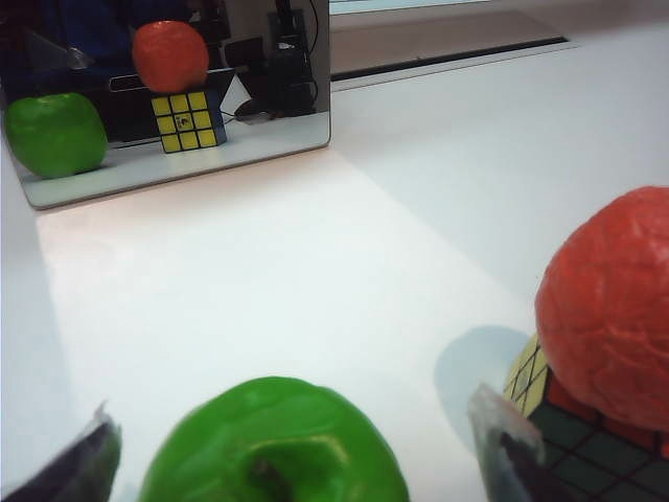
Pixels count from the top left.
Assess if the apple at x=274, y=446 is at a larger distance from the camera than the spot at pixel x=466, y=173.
Nope
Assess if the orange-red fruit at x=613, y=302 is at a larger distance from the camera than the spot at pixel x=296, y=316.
Nope
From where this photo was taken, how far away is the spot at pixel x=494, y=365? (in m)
0.239 metres.
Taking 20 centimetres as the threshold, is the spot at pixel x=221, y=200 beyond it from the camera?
Yep
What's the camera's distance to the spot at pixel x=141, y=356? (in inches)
I'd estimate 8.4 inches.
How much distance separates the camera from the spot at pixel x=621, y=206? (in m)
Somewhere near 0.143 metres.
